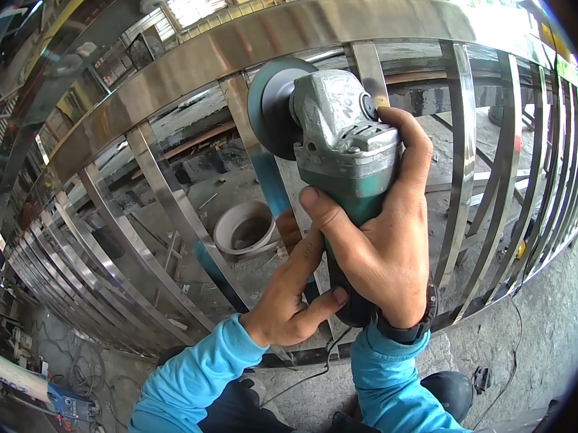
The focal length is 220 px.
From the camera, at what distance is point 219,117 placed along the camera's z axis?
9.10 inches

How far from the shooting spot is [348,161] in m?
0.125

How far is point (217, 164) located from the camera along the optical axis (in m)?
0.263

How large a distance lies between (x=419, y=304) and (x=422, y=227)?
6.0cm

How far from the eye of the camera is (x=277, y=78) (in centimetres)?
15.9

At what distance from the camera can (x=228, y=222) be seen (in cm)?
117.1

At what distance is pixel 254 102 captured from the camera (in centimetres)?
15.8

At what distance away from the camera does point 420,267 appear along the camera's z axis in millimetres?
136

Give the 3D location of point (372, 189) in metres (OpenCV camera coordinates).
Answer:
(0.053, -0.017, 0.134)

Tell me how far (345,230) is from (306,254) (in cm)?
7.2

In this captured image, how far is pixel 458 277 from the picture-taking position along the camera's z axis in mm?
682

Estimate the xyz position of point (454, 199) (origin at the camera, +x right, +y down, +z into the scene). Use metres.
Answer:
(0.236, -0.024, 0.250)

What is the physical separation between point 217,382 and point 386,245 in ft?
0.880

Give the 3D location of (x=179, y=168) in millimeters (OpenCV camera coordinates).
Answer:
(-140, -63, 257)

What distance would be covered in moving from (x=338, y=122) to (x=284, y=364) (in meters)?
0.628

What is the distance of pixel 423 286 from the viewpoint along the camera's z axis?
14.1 centimetres
